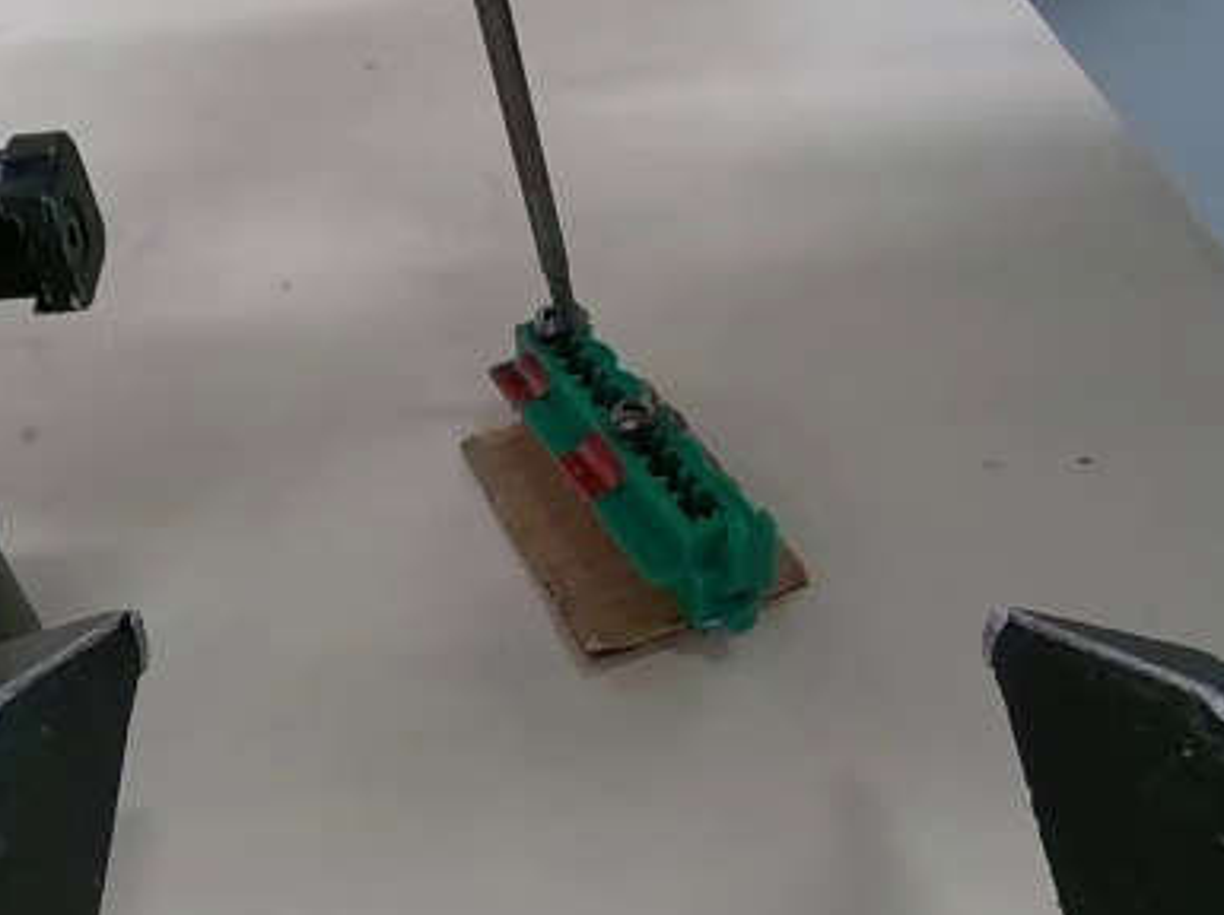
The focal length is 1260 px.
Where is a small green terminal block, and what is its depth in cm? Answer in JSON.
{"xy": [675, 513], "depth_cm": 13.3}
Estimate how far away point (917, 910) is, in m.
0.11
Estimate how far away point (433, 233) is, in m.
0.19
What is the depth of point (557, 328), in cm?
15.1
